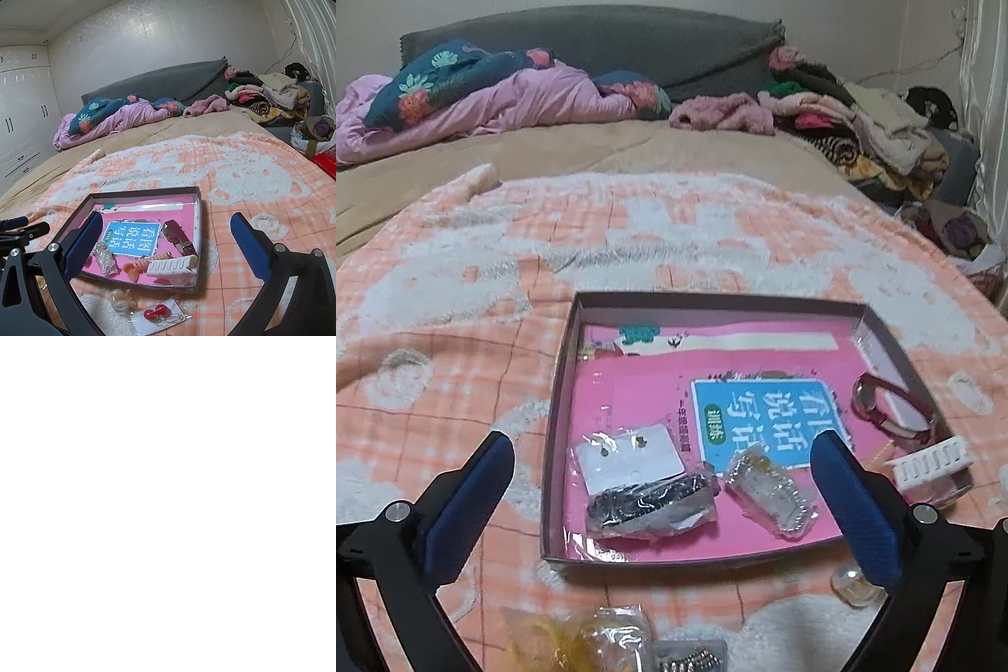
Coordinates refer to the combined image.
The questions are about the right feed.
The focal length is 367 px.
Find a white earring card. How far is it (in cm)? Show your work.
Position in the image: (631, 467)
Opposite edges: (577, 468), (674, 446)
Apparent size = √((674 − 577)² + (468 − 446)²) = 99 px
Physical size ≈ 6.5 cm
Depth = focal length × physical size ÷ apparent size = 367 × 6.5 ÷ 99 = 24.1 cm
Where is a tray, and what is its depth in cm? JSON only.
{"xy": [561, 410], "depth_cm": 23.9}
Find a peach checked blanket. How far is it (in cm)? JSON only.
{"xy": [394, 434], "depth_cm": 22.6}
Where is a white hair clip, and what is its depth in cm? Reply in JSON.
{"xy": [931, 467], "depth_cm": 19.7}
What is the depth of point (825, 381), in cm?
30.5
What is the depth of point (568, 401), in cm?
25.9
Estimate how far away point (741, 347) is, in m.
0.331
